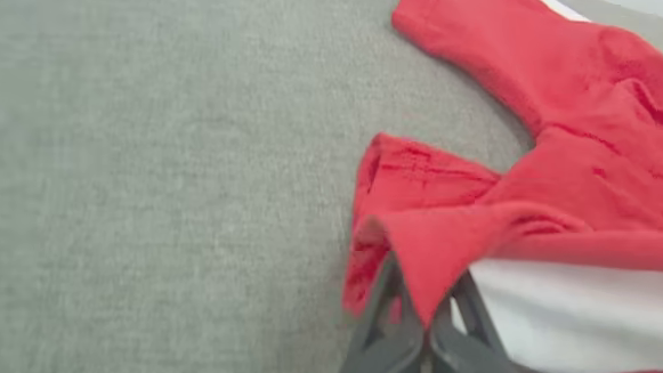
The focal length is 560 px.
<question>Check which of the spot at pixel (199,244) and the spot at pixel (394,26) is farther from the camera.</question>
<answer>The spot at pixel (394,26)</answer>
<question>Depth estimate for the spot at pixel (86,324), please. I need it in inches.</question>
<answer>5.9 inches</answer>
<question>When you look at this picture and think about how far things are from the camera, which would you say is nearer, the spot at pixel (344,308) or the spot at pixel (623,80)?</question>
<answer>The spot at pixel (344,308)</answer>
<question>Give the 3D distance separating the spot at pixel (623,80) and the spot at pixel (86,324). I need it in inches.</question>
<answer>11.0 inches</answer>
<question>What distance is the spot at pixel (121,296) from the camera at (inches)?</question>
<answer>6.1 inches</answer>
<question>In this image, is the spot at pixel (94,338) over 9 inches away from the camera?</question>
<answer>Nope</answer>
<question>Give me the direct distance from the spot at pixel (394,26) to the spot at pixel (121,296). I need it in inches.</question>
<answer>7.7 inches</answer>
